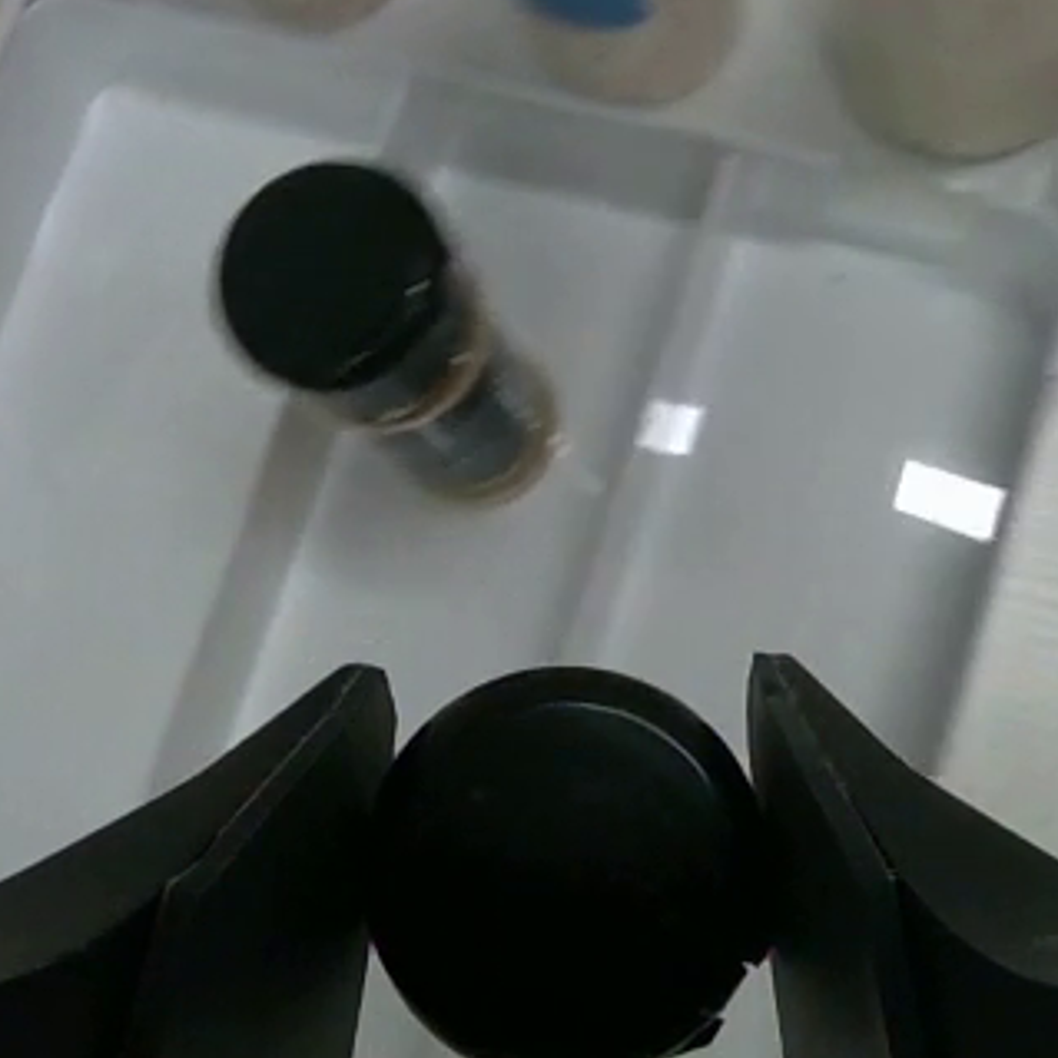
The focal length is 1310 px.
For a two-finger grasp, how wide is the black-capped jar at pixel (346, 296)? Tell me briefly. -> The black-capped jar at pixel (346, 296) has a width of 0.034 m.
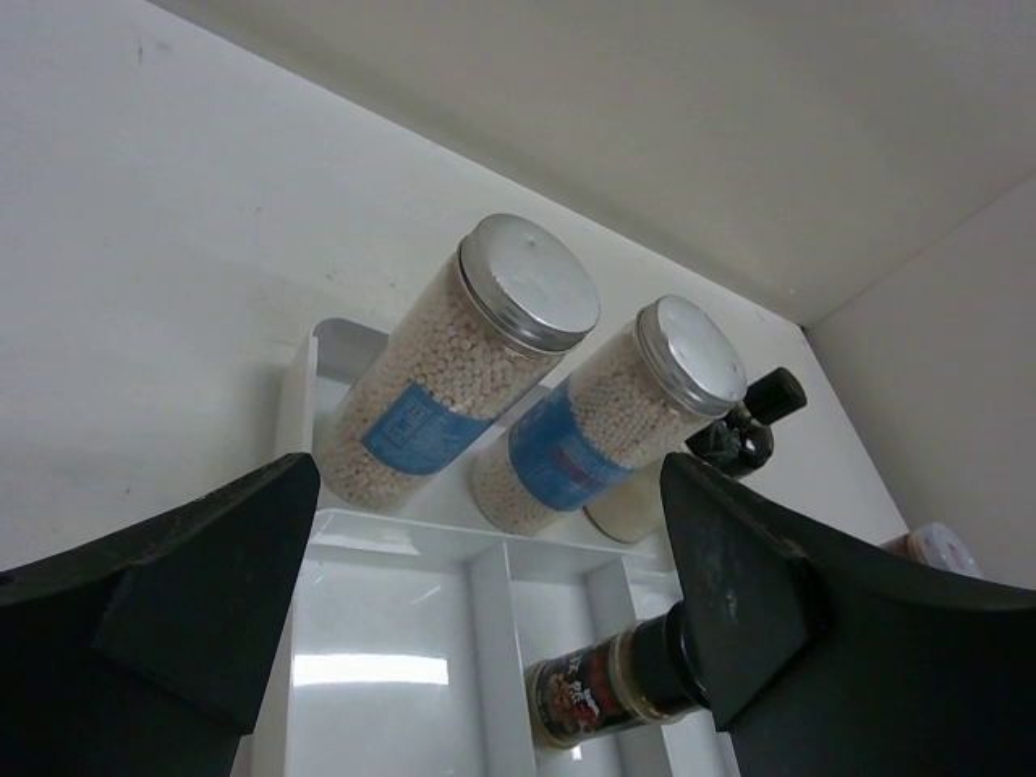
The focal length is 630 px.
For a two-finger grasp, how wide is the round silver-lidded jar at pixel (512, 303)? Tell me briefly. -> The round silver-lidded jar at pixel (512, 303) has a width of 0.054 m.
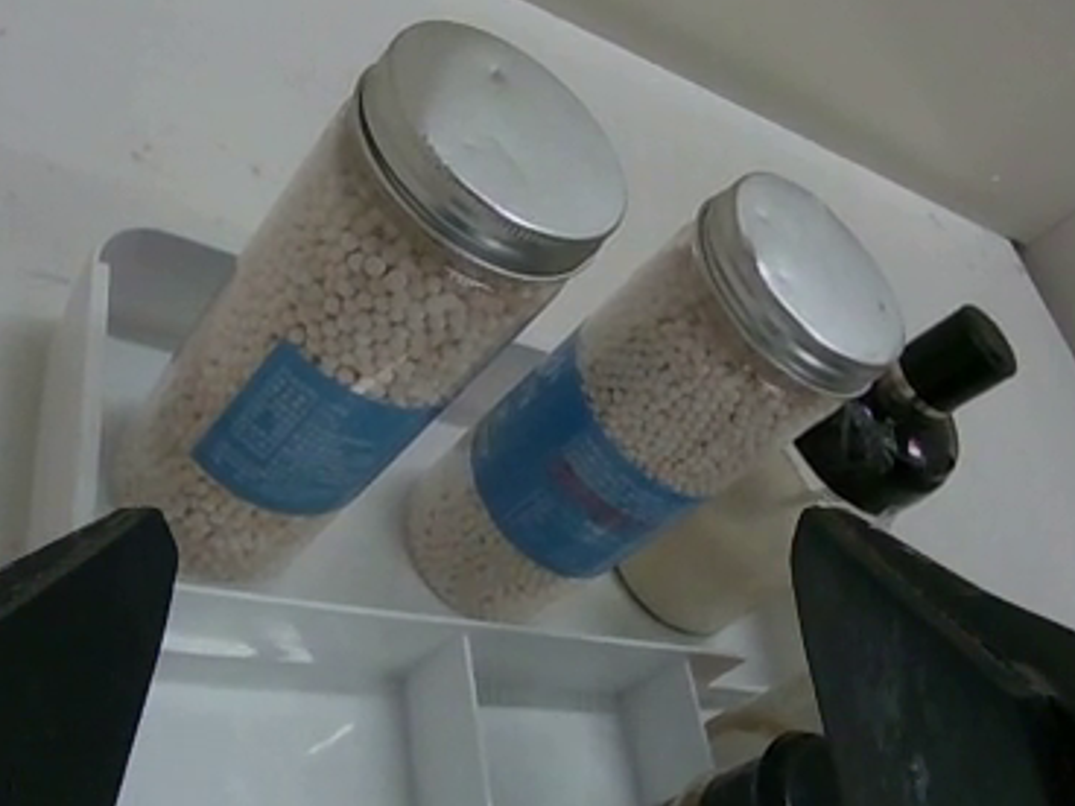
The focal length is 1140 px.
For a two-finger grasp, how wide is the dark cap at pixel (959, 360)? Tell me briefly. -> The dark cap at pixel (959, 360) has a width of 0.029 m.
